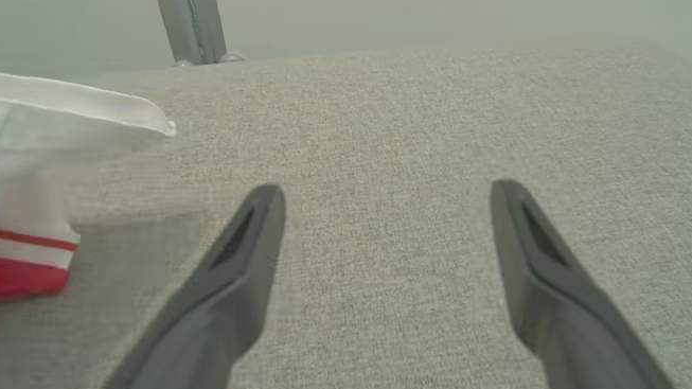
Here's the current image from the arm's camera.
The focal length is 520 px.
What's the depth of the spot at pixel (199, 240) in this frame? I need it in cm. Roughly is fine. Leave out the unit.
25

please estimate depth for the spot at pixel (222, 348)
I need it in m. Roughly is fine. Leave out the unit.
0.08

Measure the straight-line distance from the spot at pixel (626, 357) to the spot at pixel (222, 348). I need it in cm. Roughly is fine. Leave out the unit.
6

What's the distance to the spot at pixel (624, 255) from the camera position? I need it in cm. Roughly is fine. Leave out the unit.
24

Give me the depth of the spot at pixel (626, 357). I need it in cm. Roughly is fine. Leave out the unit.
7

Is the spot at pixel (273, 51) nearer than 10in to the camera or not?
No

